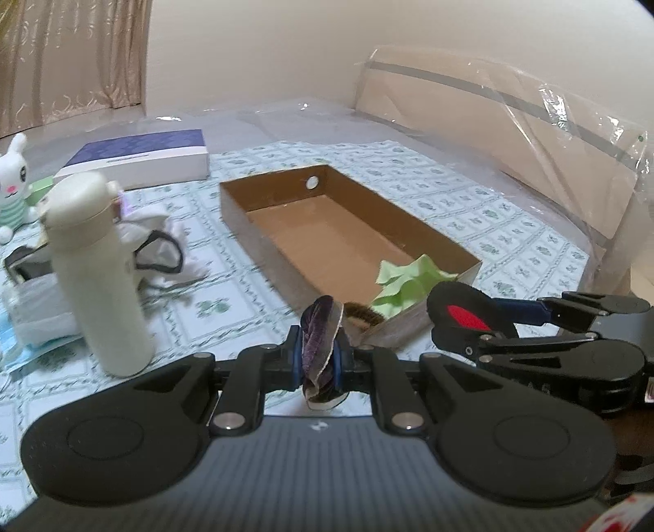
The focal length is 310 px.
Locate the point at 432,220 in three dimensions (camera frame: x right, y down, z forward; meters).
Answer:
(0.231, -0.079, 0.588)

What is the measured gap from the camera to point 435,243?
40.2 cm

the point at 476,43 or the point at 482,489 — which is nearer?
the point at 482,489

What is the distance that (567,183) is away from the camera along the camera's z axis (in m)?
0.854

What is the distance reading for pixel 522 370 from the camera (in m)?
0.105

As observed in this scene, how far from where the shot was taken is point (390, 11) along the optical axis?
1.341 metres

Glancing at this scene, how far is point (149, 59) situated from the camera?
970 mm

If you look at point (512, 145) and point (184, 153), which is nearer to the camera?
point (184, 153)

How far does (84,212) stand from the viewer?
15.6 centimetres

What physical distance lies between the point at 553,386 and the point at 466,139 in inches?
54.11

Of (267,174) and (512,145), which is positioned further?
(512,145)

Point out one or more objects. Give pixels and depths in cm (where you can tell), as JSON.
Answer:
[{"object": "brown cardboard box", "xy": [262, 229]}, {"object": "green cloth", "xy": [409, 282], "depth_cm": 33.1}, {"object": "flat blue-and-white box", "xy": [135, 160], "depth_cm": 51.6}, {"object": "tall white bottle", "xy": [94, 270], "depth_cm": 17.6}, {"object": "plastic-wrapped board", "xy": [511, 131], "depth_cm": 100.2}, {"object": "blue face mask", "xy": [12, 340]}]

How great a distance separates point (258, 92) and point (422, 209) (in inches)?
45.67

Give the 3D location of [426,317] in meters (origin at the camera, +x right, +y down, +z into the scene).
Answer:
(0.116, 0.062, 0.311)

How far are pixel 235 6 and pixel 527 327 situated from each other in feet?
5.217

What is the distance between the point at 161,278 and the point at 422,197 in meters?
0.582

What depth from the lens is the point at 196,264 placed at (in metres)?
0.350

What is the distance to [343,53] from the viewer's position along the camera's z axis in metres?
1.456
